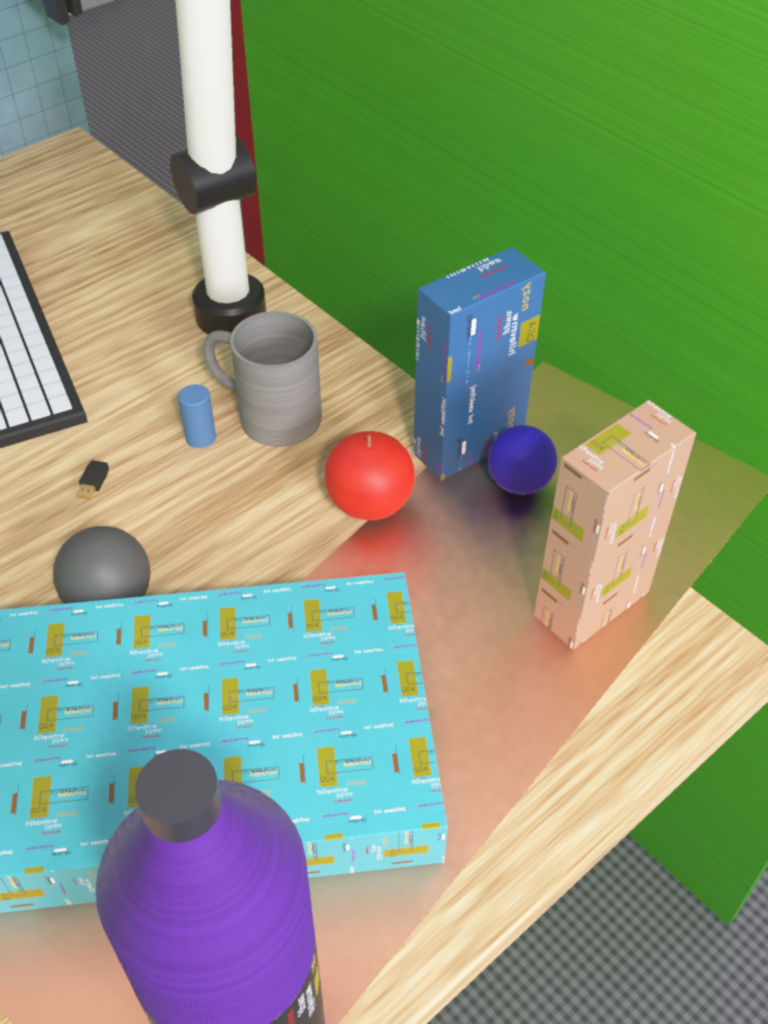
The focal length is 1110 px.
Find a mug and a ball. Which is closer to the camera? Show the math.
Mug: pixel (272, 390), depth ≈ 91.2 cm
Ball: pixel (101, 566), depth ≈ 79.0 cm
Comparison: 79.0 < 91.2
Closer: ball
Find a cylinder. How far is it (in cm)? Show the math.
Position in the image: (197, 415)
Edges: (191, 384), (201, 447)
Size in the image = √((201 − 191)² + (447 − 384)²) = 64 px
Actual size ≈ 5.6 cm
Distance from the camera = focal length × actual size / size in the image = 1110 × 5.6 / 64 = 97.1 cm
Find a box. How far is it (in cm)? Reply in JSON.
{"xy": [474, 358], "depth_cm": 85.1}
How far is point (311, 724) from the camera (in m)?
0.720
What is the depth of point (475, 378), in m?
0.869
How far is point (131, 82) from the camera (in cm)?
323.4
